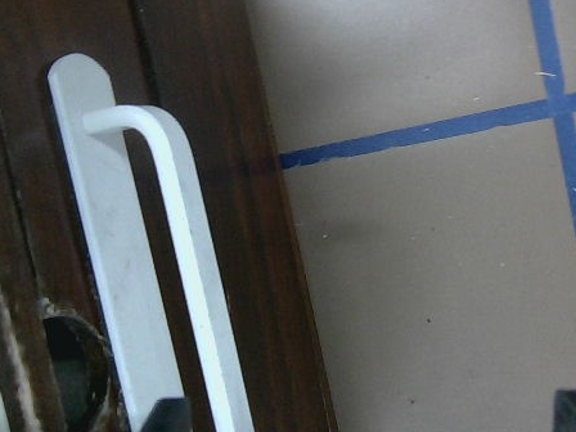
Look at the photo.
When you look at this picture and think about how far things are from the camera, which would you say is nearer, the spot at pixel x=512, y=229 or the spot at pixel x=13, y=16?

spot at pixel x=13, y=16

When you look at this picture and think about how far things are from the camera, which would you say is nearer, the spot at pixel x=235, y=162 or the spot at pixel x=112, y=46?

spot at pixel x=112, y=46

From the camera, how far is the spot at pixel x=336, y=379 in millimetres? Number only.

367

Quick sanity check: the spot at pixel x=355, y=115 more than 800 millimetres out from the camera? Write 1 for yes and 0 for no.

0

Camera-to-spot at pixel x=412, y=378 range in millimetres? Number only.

348

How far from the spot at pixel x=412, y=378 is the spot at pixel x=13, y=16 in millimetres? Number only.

273

